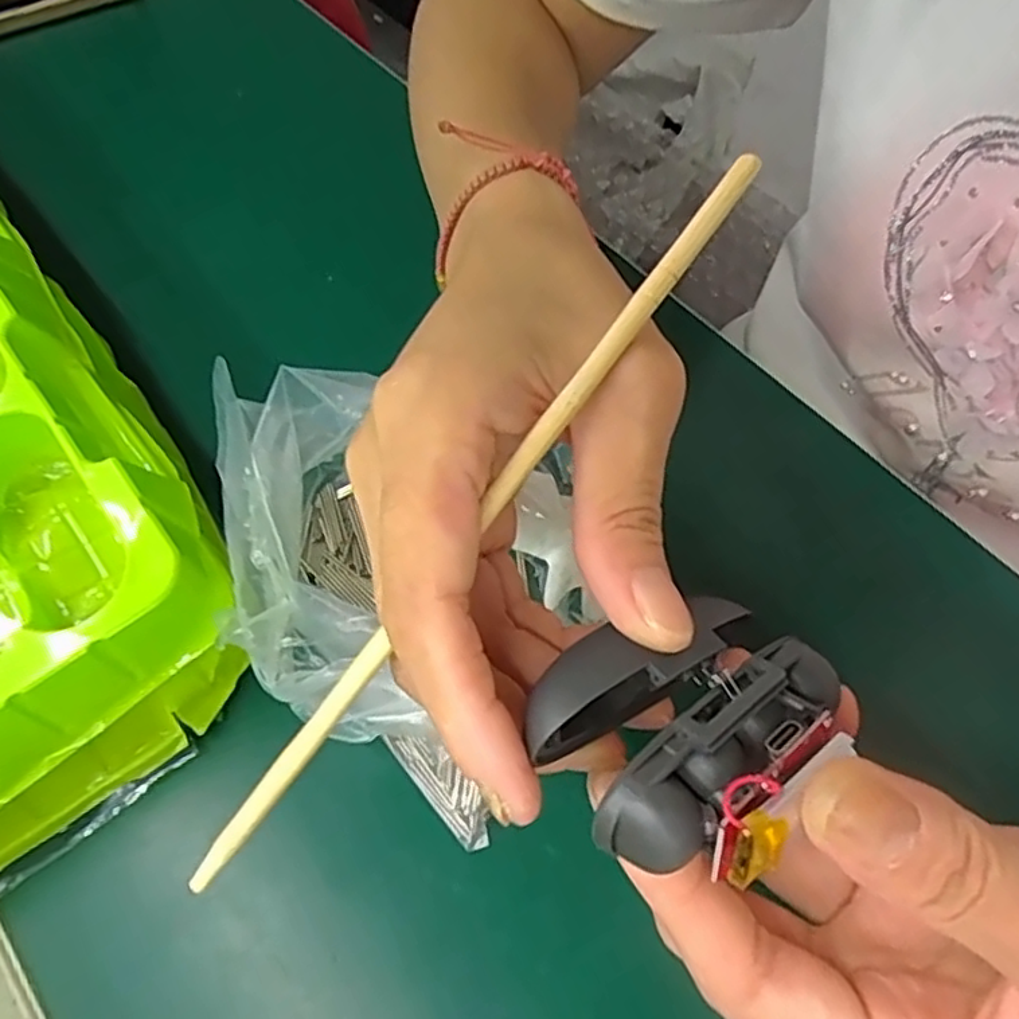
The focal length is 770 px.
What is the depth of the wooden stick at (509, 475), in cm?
15.9
